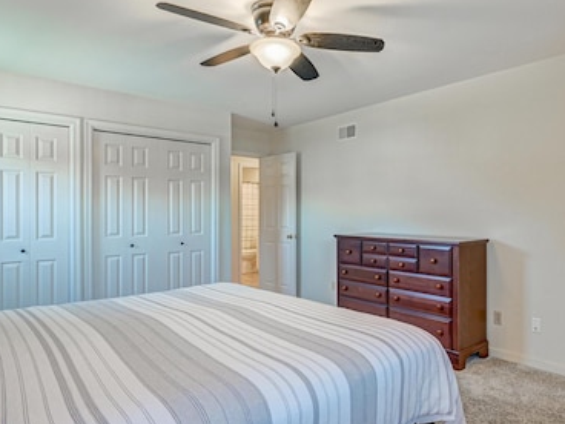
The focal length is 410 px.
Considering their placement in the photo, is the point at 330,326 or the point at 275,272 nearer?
the point at 330,326

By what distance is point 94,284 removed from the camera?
427 centimetres

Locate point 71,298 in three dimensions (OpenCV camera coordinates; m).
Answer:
(-1.91, 0.83, 4.13)

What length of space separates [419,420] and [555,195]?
2309 millimetres

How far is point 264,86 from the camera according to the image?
13.4 ft

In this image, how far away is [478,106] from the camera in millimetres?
3479

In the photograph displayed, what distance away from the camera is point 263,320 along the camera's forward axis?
6.56 feet

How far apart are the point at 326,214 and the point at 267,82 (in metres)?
1.83

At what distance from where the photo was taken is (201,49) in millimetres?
3297

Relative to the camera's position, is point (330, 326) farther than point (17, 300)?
No

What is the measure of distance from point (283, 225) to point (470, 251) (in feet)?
9.76

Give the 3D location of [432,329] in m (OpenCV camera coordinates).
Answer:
(1.26, 0.98, 3.19)

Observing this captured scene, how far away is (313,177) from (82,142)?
2515mm

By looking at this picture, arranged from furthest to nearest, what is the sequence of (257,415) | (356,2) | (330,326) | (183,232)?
(183,232)
(356,2)
(330,326)
(257,415)

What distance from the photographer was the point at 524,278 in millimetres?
3065

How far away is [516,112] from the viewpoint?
319 cm

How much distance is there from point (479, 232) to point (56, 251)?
387cm

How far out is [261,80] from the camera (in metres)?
3.92

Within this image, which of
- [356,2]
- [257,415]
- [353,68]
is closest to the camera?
[257,415]

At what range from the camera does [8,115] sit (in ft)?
13.2

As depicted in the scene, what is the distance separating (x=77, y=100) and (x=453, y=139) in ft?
11.6

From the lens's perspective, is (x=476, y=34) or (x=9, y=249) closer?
(x=476, y=34)

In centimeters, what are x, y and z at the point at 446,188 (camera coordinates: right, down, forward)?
(157, -22, 372)
